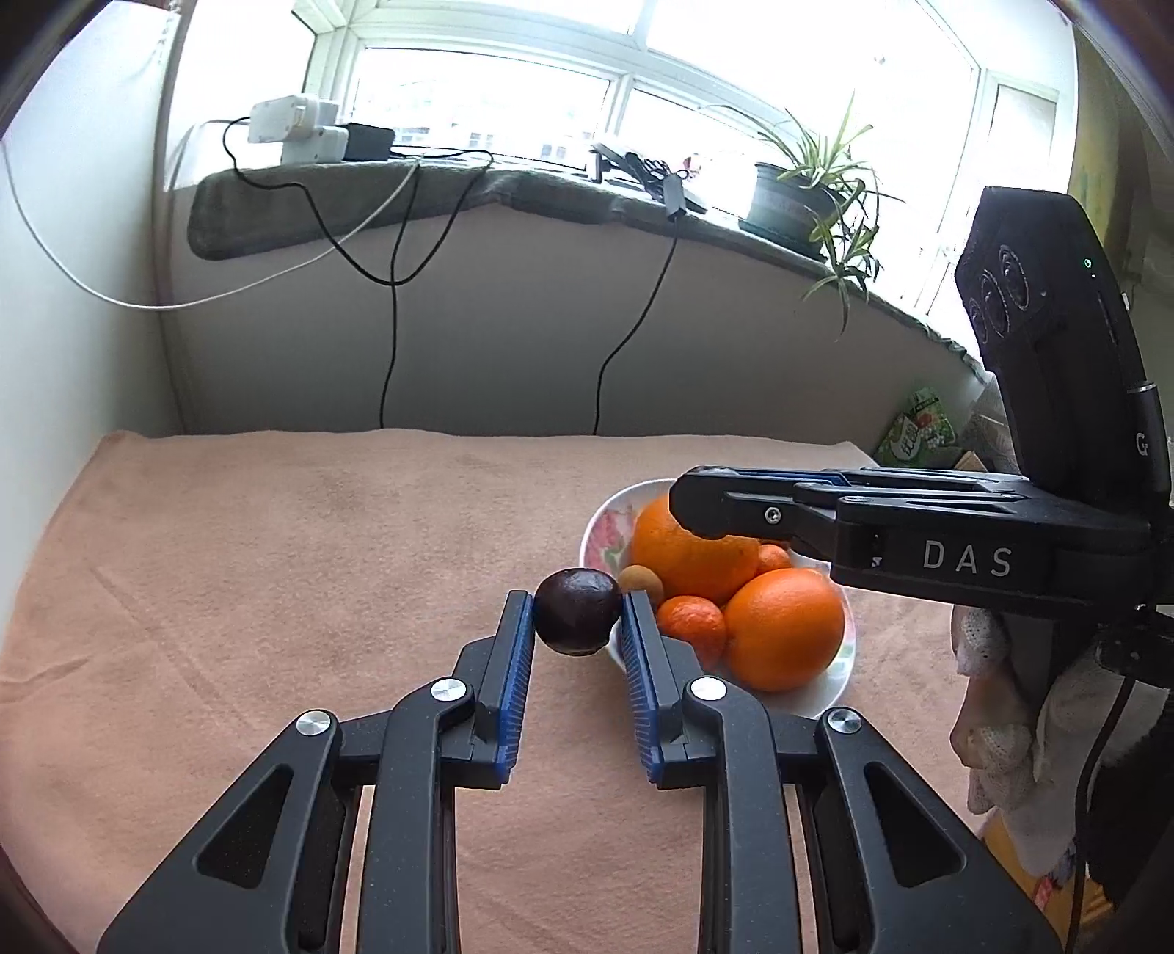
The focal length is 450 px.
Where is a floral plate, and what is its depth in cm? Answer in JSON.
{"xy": [606, 523], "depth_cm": 26.1}
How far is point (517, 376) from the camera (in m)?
0.469
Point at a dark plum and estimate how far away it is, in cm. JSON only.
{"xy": [577, 611], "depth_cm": 11.3}
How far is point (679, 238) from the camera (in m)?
0.420
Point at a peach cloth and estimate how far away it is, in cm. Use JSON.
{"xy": [294, 573], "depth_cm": 21.3}
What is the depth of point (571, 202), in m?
0.369
